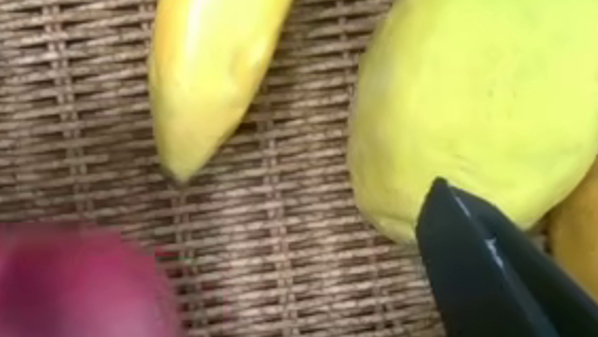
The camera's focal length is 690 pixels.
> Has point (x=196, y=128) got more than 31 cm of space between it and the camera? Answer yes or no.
no
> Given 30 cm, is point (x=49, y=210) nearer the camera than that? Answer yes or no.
yes
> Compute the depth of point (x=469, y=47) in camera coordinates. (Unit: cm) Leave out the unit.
17.2
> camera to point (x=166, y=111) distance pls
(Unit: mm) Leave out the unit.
183
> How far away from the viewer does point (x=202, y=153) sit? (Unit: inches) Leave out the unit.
7.4
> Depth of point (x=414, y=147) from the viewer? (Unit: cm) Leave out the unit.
17.4
